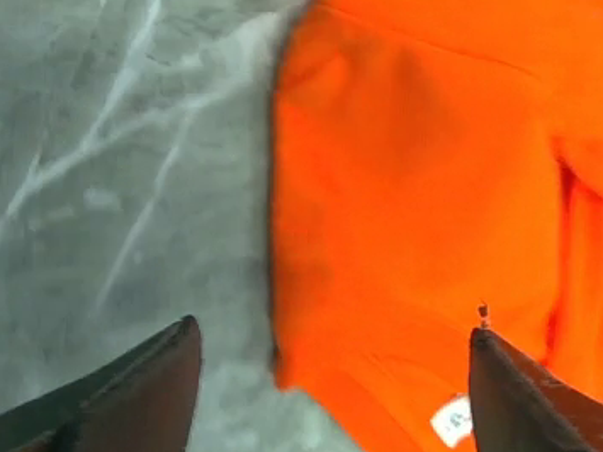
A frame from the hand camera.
Looking through the camera, the point at 265,199 is about 19.4 cm away.
The point at 408,422 lies at roughly 26.2 cm from the camera.
The z-distance from the camera to the point at 388,327 is 22.8 cm.
A straight line from the point at 408,422 to the point at 388,327 would be 5.7 cm long.
